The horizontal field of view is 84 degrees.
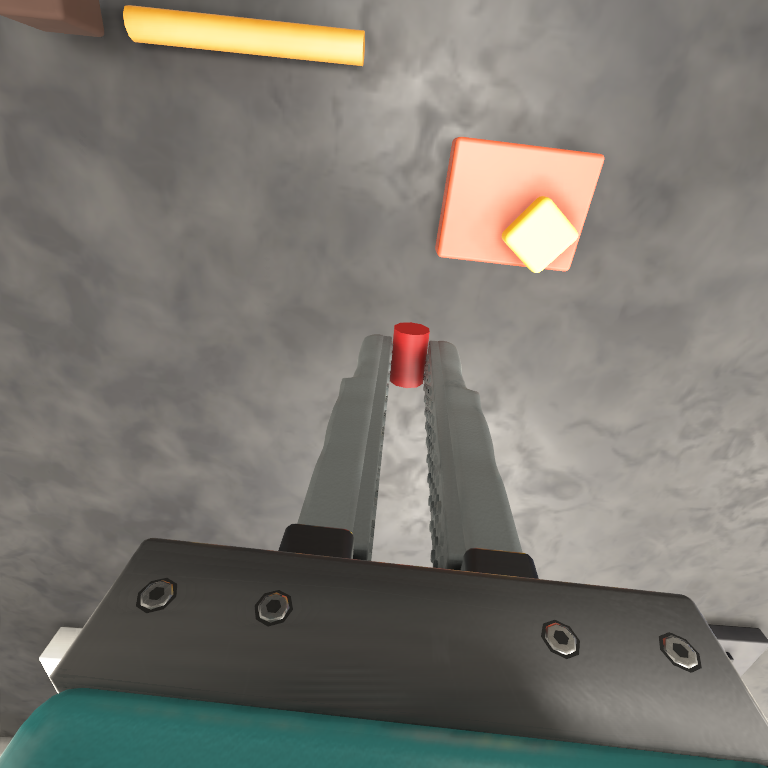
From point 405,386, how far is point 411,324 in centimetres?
2.4

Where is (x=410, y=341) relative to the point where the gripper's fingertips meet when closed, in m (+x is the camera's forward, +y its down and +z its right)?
(-0.013, -0.005, 0.000)

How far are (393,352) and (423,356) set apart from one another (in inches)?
0.46

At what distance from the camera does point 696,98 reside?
0.829 ft

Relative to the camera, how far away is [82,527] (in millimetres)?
441

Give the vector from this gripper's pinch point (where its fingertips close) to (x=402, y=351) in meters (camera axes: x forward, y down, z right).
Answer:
(-0.010, -0.002, -0.003)

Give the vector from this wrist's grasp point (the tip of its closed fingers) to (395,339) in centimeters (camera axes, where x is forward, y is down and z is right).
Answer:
(-0.9, -0.6, -0.5)

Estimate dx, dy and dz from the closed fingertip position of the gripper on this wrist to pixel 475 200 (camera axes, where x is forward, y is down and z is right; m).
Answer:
(0.094, -0.103, 0.047)

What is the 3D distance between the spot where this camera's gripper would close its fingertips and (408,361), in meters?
0.009

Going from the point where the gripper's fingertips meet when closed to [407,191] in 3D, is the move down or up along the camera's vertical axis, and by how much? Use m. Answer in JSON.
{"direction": "up", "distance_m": 0.118}

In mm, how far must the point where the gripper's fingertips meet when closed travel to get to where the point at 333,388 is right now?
194

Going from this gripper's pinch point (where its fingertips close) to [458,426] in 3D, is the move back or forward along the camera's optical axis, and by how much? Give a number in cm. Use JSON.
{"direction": "back", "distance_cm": 5.7}

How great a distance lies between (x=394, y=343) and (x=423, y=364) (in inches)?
0.56

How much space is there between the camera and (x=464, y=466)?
97mm

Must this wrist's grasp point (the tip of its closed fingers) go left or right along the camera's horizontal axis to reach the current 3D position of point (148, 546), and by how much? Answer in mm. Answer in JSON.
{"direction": "left", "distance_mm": 44}

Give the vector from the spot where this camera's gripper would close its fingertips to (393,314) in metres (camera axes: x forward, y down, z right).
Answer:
(0.154, -0.042, -0.002)

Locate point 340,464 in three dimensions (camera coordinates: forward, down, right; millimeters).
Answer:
(94, 18, -10)

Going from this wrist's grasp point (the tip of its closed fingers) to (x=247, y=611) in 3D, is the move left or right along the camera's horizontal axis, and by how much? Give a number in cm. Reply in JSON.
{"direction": "left", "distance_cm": 2.7}

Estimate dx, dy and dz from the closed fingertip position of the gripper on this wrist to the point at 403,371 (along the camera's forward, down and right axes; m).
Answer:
(-0.006, 0.006, -0.002)

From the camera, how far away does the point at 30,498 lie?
1.387ft
